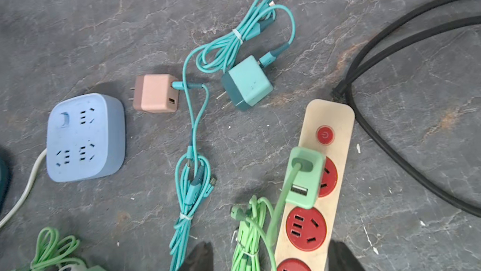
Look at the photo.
A scan reads the image's pixels row by row starting from the top. Which does it reach first, the power strip near (326, 120) or the green adapter near (303, 176)?
[a] the power strip
[b] the green adapter

a

Using the usual image convention with the origin at the top-left corner, which has a greater row index: the green adapter near (303, 176) or the power strip near (326, 120)?
[a] the power strip
[b] the green adapter

b

If the power strip near (326, 120) were pushed to the left in the image, would it end up nearer the photo's centre?
[a] no
[b] yes

b

